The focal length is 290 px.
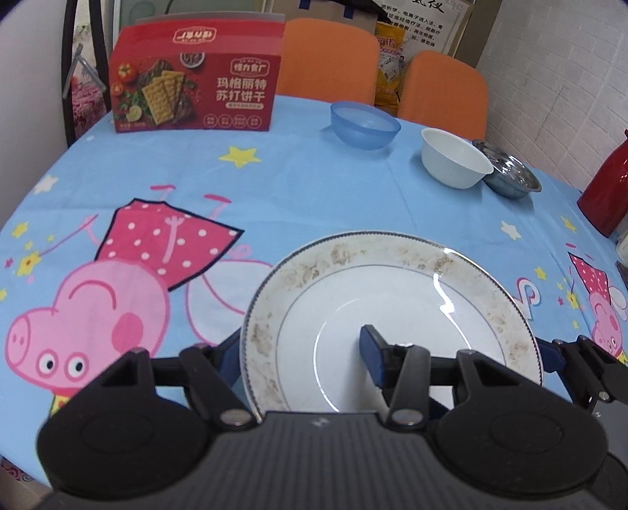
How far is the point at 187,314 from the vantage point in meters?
0.177

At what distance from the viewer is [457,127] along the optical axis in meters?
0.909

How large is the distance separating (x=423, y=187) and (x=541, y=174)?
1.635 feet

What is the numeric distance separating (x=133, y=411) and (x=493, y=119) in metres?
1.424

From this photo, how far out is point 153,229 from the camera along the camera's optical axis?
0.215m

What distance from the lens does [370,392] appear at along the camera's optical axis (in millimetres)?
145

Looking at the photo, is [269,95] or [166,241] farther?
[269,95]

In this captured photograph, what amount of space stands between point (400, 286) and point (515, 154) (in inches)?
43.21

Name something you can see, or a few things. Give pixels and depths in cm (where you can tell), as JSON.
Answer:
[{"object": "blue cartoon tablecloth", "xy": [314, 188], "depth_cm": 29.5}, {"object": "blue bowl", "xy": [365, 124]}, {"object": "red jug", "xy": [607, 188]}, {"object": "white plate", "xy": [393, 298], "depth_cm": 17.9}, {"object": "white bowl", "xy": [455, 163], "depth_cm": 32.1}, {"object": "red cracker box", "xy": [196, 82], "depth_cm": 28.5}]

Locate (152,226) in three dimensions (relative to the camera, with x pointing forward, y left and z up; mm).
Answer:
(216, 145, 29)

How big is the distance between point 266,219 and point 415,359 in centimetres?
19.2

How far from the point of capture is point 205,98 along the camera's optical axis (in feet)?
1.000

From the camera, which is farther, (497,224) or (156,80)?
(497,224)

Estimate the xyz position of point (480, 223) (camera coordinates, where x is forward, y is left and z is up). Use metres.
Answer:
(0.330, -0.196, 0.048)

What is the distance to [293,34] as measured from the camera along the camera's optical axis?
27.55 inches

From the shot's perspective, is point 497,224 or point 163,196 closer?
point 163,196

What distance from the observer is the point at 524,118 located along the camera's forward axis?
83.8cm

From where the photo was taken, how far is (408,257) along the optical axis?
0.191 metres
